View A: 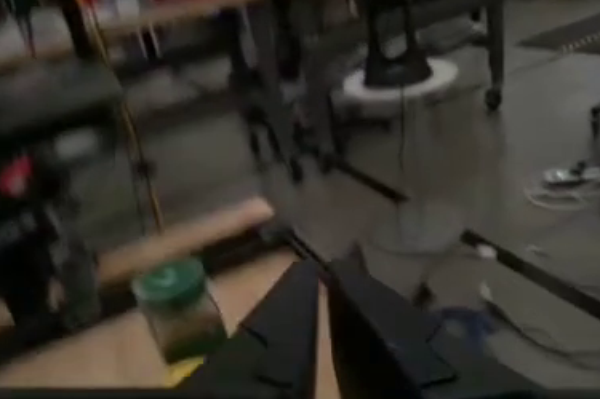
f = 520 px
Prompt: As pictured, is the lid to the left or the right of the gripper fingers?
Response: Left

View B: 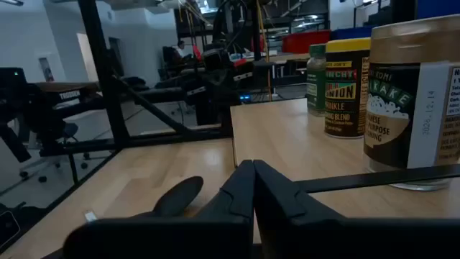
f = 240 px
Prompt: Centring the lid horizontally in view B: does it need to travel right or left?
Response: Left

